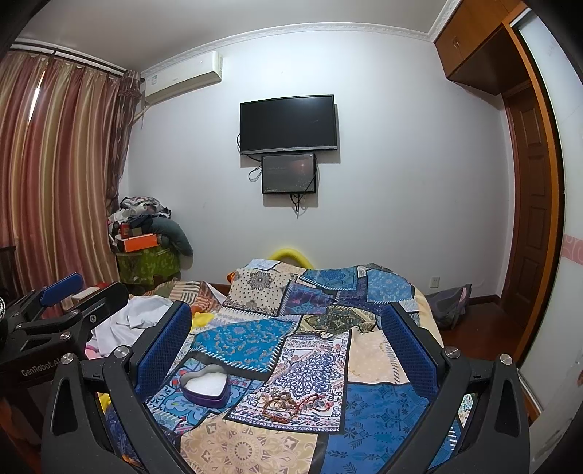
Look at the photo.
the spot at column 230, row 220 distance from lens: 1.81 meters
the spot at column 377, row 230 distance from lens: 1.60 meters
the spot at column 383, row 365 distance from lens: 0.38 meters
the spot at column 130, row 193 distance from lens: 1.97 meters
the spot at column 378, row 137 distance from lens: 1.45 meters
